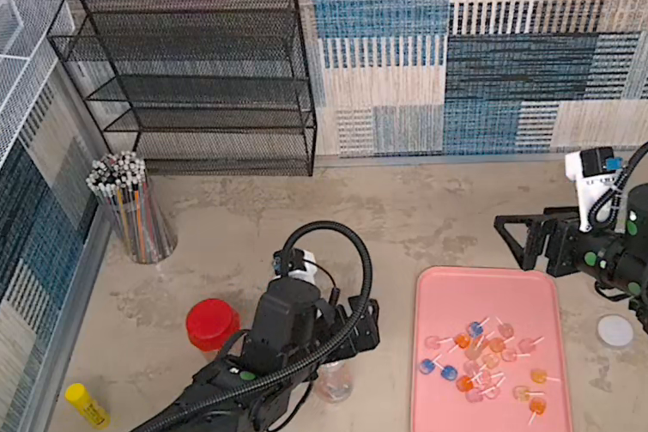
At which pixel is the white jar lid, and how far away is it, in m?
(612, 330), 0.998 m
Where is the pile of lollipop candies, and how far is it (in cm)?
(484, 359), 96.8 cm
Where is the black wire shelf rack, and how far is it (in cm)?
(190, 77), 112.5 cm
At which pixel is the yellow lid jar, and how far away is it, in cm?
(77, 393), 84.6 cm
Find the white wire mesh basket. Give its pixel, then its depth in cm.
(6, 58), 89.2 cm
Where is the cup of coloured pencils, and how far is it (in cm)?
(123, 178), 95.9 cm
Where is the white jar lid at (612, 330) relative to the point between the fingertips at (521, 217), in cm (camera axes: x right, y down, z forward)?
17.2, 17.1, 17.5
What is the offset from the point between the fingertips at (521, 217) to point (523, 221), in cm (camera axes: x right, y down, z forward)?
-1.3, 0.5, -8.2
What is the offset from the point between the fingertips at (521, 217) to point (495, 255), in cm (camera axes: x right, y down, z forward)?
0.8, 6.1, 27.5
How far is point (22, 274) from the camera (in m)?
0.989
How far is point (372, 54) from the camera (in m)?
1.105
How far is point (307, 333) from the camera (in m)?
0.694
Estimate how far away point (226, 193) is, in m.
1.196
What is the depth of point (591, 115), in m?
1.215
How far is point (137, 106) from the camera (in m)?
1.147
